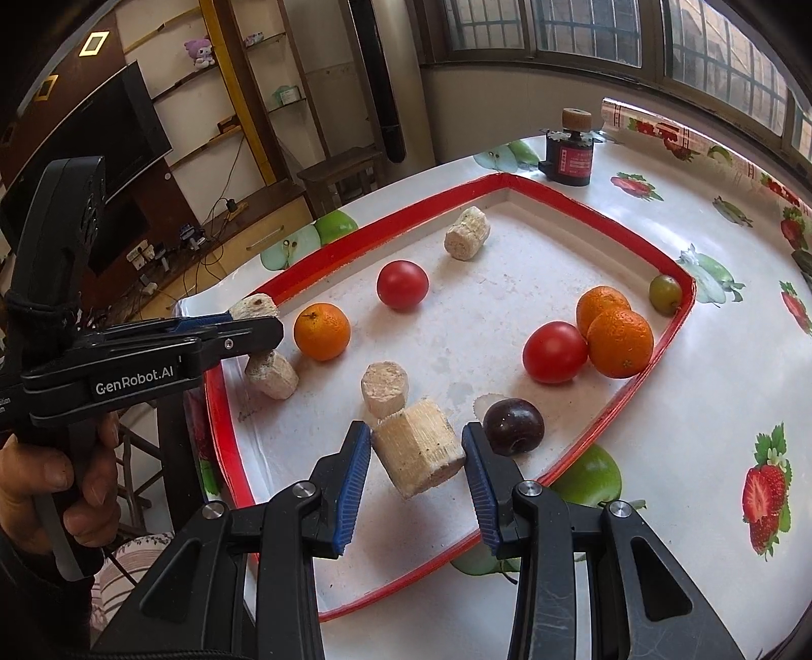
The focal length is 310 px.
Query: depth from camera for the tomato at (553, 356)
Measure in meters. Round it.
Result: roughly 0.14 m
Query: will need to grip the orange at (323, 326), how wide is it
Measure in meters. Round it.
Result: roughly 0.03 m
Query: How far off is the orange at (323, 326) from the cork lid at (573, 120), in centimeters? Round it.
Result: roughly 33 cm
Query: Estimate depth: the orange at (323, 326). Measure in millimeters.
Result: roughly 172 mm
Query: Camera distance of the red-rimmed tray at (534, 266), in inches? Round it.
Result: roughly 8 in
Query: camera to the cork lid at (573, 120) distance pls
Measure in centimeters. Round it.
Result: roughly 23 cm
